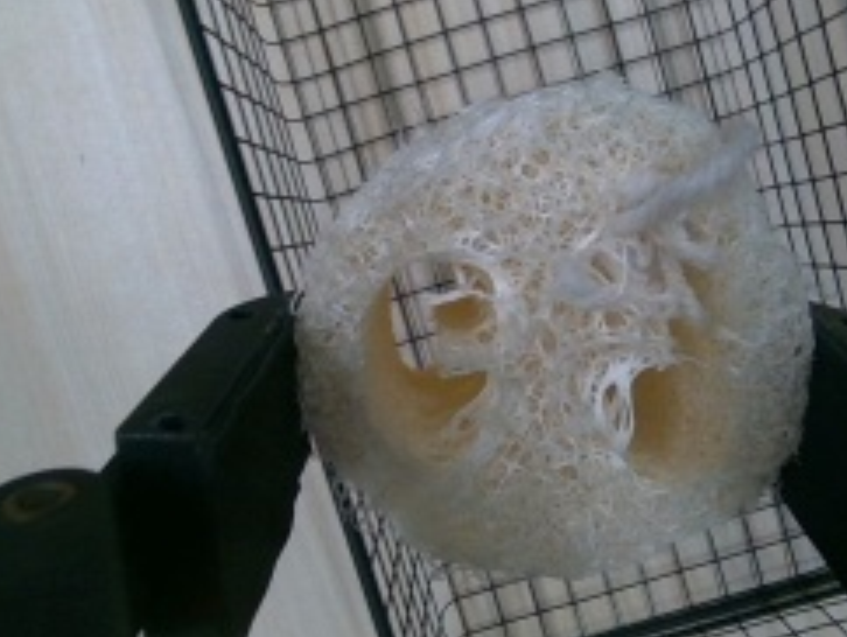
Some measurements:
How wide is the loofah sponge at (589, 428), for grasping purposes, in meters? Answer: 0.055 meters
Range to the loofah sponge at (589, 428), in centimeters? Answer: 7.5 centimeters
